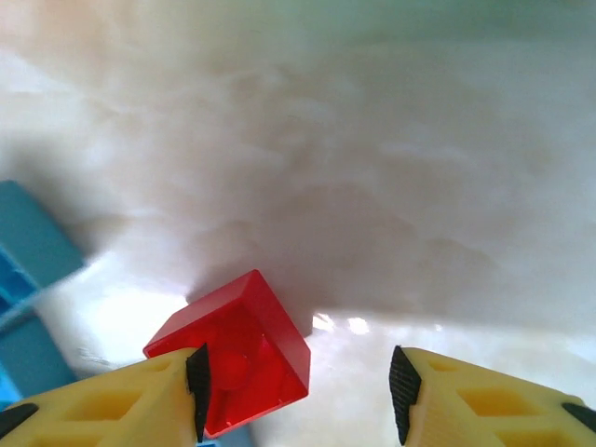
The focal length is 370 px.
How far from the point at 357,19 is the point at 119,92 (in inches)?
2.63

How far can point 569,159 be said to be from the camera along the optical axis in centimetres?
9.7

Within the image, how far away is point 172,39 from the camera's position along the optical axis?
96mm

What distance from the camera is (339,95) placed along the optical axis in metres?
0.10

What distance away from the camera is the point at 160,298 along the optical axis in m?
0.12

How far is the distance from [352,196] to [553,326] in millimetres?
73

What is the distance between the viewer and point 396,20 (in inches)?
3.60

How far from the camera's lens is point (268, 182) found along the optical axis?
104mm

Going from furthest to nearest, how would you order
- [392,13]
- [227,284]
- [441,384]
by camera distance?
1. [227,284]
2. [392,13]
3. [441,384]

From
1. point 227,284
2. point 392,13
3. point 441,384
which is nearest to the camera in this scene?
point 441,384

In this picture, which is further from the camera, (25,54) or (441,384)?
(25,54)

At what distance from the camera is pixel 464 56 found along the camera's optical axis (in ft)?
0.30

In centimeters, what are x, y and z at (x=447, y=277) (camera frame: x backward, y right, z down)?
(-10.8, 4.4, 1.5)

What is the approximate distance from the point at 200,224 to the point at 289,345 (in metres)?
0.04

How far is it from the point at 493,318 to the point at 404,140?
2.37 inches

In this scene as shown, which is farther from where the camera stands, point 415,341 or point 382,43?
point 415,341

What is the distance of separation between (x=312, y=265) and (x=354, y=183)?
0.089 ft

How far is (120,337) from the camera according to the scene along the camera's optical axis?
12.0 cm

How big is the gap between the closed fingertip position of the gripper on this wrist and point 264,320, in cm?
1.5

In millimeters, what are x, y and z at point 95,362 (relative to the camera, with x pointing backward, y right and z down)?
(-123, -69, 46)

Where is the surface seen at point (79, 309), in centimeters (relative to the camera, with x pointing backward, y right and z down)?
(-11.9, -7.2, 2.7)

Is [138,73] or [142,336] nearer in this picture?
[138,73]

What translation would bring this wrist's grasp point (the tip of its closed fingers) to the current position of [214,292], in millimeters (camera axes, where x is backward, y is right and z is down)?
(-17, -26, -16)

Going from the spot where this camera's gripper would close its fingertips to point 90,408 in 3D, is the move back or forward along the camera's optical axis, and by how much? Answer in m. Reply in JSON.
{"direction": "back", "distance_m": 0.025}

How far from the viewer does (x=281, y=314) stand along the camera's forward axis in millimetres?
108

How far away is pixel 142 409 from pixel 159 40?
3.48 inches

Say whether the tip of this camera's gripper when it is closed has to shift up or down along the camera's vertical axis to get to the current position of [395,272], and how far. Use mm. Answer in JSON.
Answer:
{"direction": "up", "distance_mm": 22}
